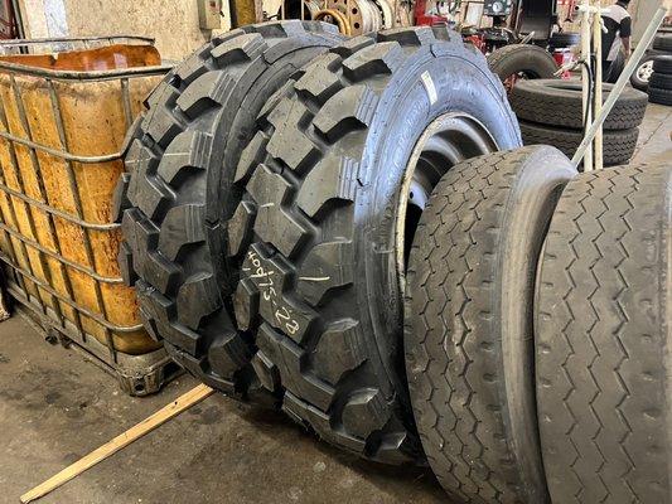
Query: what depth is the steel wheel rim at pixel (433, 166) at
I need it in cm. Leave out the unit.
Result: 195.3
